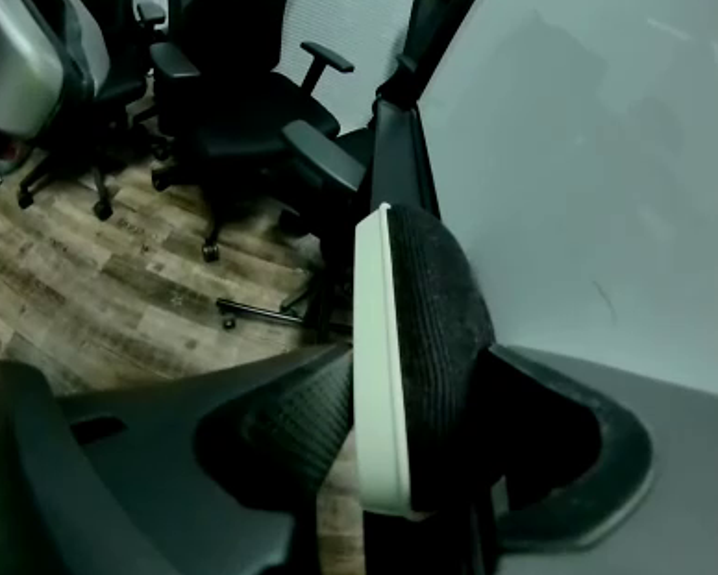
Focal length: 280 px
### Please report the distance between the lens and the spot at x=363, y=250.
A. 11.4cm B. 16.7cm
A

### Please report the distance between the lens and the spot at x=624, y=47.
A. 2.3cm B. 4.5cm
B

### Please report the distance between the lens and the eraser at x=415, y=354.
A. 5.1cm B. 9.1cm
B

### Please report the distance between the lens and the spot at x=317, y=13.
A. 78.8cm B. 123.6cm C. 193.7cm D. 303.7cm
A

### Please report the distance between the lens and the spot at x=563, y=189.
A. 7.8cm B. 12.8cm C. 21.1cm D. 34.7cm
A

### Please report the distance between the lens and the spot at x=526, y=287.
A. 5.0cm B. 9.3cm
B

